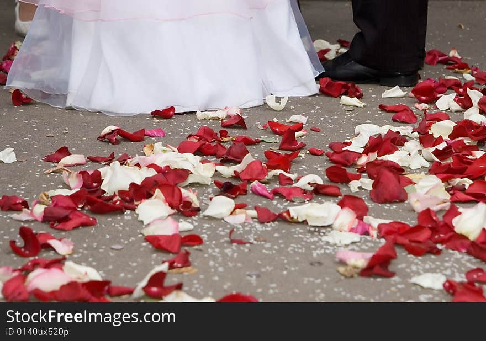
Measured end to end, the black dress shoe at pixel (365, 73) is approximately 0.27 meters.
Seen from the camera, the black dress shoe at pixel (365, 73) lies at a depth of 3.00 meters.
